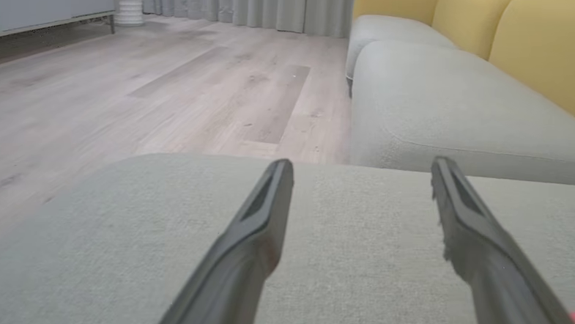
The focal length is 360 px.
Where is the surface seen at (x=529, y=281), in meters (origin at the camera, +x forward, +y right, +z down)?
(0.059, 0.044, 0.022)

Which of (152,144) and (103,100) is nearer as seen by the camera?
(152,144)

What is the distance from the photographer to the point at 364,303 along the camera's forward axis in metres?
0.270

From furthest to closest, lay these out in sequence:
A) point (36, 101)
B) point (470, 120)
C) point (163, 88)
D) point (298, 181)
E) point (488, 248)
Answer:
point (163, 88) > point (36, 101) > point (470, 120) > point (298, 181) > point (488, 248)

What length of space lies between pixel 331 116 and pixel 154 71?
1.057 meters

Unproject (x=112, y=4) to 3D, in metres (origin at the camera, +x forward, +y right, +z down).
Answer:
(2.803, -1.272, -1.164)

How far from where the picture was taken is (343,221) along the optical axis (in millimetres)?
359

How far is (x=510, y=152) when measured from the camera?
62.0cm

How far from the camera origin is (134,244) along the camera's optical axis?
0.340 m

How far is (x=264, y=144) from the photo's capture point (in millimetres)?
1356

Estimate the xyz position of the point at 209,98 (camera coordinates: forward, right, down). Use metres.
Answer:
(1.747, -0.357, -0.298)

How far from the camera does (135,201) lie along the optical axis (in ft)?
1.320

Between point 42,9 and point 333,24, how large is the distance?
242.3 cm

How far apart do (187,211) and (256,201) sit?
0.304 m

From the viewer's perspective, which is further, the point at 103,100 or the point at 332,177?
the point at 103,100

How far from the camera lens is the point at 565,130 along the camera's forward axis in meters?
0.683

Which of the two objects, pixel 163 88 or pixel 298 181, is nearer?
pixel 298 181

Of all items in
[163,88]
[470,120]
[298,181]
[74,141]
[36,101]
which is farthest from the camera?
[163,88]

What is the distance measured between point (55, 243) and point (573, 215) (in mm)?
531

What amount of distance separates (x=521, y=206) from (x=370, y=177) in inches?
7.33

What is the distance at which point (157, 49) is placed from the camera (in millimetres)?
2535

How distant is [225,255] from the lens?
77 mm

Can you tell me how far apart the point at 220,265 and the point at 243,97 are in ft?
5.801
